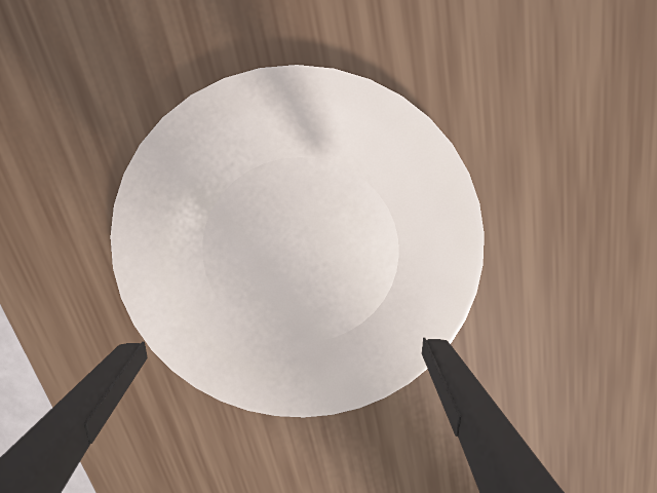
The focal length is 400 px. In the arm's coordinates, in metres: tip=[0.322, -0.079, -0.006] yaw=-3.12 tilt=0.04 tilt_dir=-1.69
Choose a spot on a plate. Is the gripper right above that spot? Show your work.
Plate: at (297, 240)
Going straight down, the gripper lands at: (296, 261)
Gap right in the picture ≈ 0.001 m
Gap up in the picture ≈ 0.010 m
Picture right, in the arm's axes = (cos(yaw), sin(yaw)) = (cos(-3.12), sin(-3.12)) = (-1.000, -0.022)
Picture up, in the arm's axes = (-sin(yaw), cos(yaw)) = (0.022, -1.000)
Move = gap right × picture right + gap up × picture up = 0.001 × (-1.000, -0.022) + 0.010 × (0.022, -1.000) = (-0.001, -0.010) m
Target = tip + move = (0.322, -0.079) + (-0.001, -0.010) = (0.321, -0.089) m
Distance to move = √((-0.001)² + (-0.010)²) = 0.010 m
Lined up (within 0.02 m)? 0.010 < 0.02, so yes
